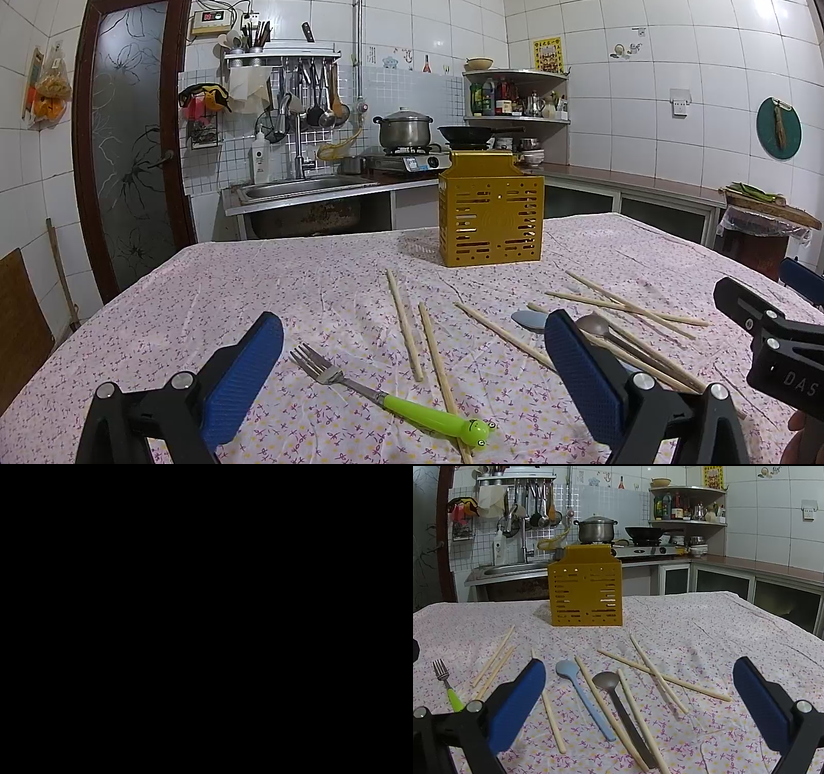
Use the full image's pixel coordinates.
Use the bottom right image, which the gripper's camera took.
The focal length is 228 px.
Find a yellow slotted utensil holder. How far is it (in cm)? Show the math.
Pixel: (586, 592)
Opposite edges: (548, 585), (622, 585)
Size in pixels = 622 - 548 = 74 px
Actual size: about 15.1 cm
Distance = focal length * actual size / size in pixels = 228 * 15.1 / 74 = 46.5 cm
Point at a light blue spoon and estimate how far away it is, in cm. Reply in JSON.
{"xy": [584, 699], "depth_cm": 24.3}
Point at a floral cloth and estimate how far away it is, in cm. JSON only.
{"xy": [748, 631], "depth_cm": 42.3}
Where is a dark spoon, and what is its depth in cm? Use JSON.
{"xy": [623, 715], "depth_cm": 21.9}
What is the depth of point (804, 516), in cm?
137.9
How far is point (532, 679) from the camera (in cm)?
8.9
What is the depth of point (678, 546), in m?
1.878
